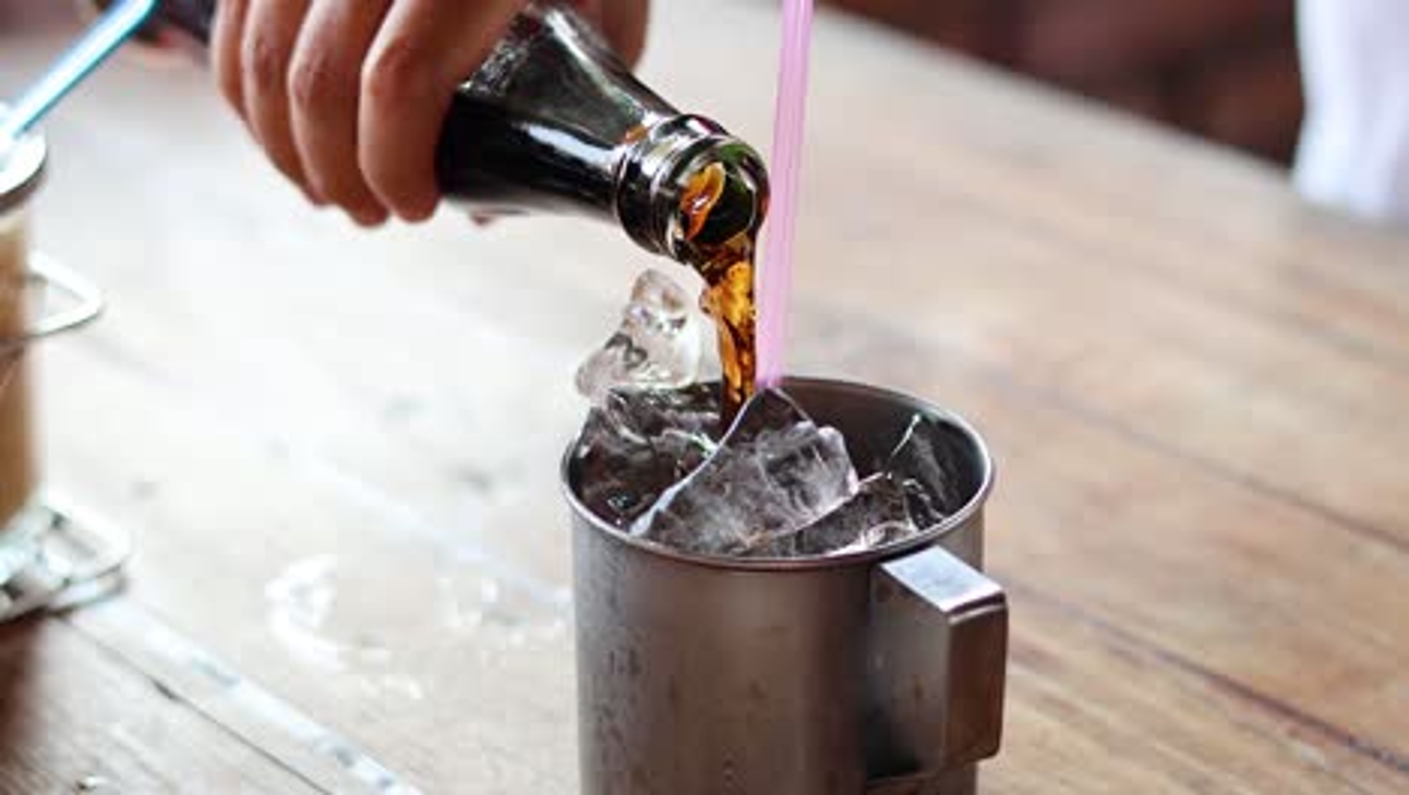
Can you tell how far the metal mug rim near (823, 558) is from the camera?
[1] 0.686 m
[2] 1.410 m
1
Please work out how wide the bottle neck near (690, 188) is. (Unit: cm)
3.1 cm
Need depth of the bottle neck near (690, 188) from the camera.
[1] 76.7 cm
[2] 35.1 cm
1
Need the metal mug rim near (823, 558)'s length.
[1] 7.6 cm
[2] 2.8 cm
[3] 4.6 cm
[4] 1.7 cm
1
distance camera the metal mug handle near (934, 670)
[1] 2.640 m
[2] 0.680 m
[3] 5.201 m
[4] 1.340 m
2
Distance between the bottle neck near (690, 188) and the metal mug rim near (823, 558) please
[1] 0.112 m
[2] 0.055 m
1
